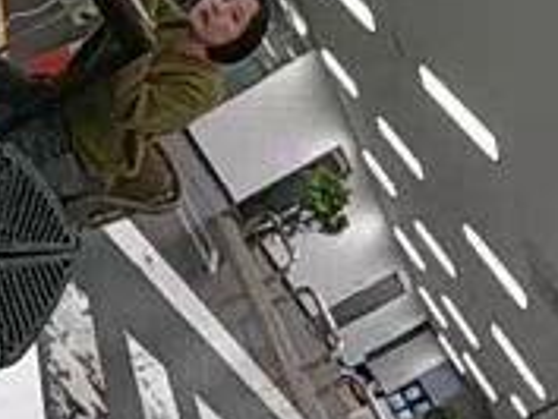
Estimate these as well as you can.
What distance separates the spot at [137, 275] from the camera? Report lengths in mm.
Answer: 4167 mm.
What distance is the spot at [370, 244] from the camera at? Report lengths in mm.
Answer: 7457 mm.
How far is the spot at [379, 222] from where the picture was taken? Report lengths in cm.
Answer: 742.3 cm.
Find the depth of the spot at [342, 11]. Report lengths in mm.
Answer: 6848 mm.
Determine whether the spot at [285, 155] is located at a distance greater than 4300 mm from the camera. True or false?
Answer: True.
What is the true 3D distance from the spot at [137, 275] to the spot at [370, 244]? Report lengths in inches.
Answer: 148.8 in.
